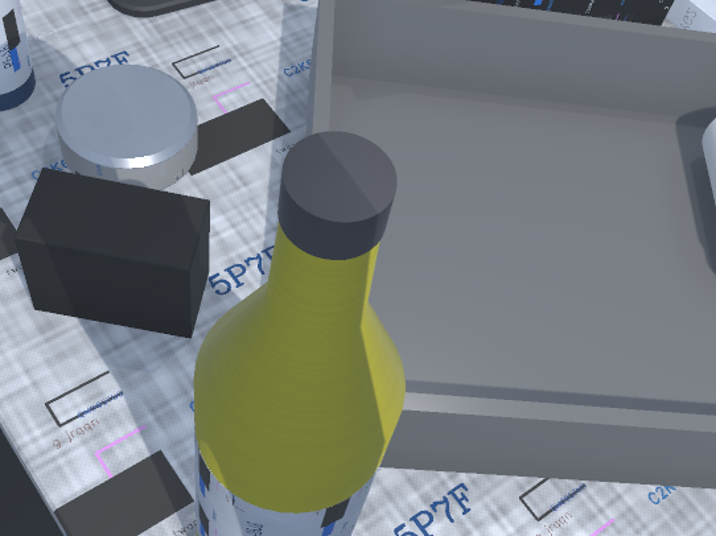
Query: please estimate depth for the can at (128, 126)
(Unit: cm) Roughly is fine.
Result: It's roughly 59 centimeters from the lens.
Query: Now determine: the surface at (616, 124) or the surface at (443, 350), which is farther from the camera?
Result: I think the surface at (616, 124).
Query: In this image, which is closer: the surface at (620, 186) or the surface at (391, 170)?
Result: The surface at (391, 170), it seems.
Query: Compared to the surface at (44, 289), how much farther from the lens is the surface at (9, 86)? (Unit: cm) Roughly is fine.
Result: It's 8 centimeters deeper.
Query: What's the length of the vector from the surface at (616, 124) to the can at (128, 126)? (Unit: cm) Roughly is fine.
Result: 34 centimeters or so.
